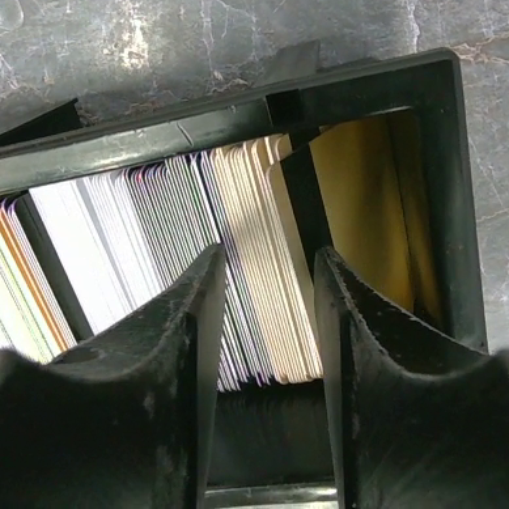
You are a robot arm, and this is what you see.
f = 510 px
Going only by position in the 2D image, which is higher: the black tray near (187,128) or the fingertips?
the black tray near (187,128)
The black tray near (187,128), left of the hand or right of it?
left
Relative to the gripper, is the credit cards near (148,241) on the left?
yes
